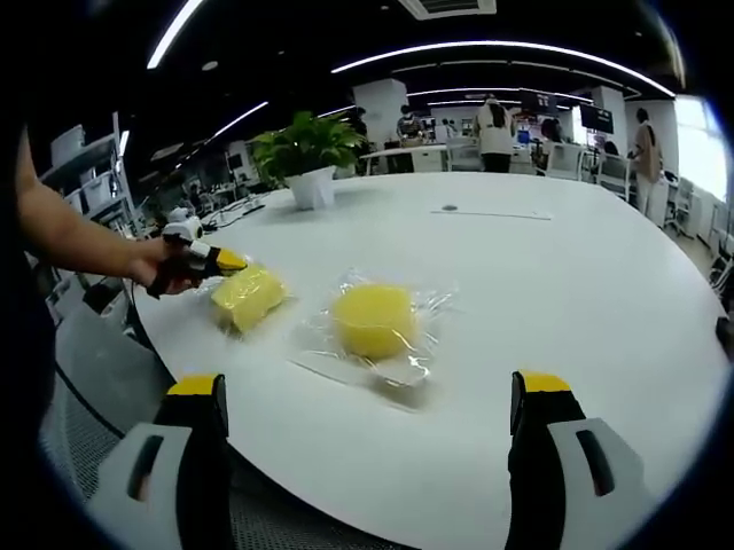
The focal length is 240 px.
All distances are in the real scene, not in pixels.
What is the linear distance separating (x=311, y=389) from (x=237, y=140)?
20.400 ft

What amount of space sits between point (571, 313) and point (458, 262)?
0.183m

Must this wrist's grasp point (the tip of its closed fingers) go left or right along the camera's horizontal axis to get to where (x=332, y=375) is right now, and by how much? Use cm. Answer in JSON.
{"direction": "left", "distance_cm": 4.6}

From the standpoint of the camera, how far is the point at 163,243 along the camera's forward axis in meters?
0.290

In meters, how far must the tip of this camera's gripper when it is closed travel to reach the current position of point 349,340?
0.104

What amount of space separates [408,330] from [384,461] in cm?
11.8

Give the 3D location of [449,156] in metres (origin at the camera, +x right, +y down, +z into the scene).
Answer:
(1.059, -1.509, 2.823)

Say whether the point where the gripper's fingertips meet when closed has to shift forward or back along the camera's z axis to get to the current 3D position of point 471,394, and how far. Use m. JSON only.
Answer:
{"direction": "forward", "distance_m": 0.038}

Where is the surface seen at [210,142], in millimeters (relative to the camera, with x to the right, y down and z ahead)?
(-3823, -3087, 4304)

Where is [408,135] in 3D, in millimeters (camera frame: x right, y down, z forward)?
(658, -2218, 3506)

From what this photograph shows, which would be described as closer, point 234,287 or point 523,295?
point 523,295

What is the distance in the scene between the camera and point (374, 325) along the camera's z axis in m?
0.209

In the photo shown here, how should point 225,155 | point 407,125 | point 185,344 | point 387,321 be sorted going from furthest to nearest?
point 225,155, point 407,125, point 185,344, point 387,321

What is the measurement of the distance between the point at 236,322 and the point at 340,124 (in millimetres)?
690

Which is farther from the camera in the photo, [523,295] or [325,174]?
[325,174]

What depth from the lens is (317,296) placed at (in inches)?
13.13

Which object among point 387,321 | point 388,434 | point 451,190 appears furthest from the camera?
point 451,190

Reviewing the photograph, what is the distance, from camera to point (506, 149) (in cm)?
205.3

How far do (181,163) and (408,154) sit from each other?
5221mm

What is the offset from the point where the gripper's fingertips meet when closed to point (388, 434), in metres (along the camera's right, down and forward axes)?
(0.003, 0.070, 0.025)

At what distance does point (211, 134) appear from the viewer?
13.682 feet

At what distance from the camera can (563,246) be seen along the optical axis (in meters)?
0.321

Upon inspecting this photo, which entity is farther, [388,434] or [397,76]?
[397,76]

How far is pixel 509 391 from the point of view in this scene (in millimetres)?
157

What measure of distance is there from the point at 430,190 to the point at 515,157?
2.398 meters

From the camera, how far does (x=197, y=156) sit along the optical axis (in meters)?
4.264

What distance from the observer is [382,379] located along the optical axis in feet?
0.655
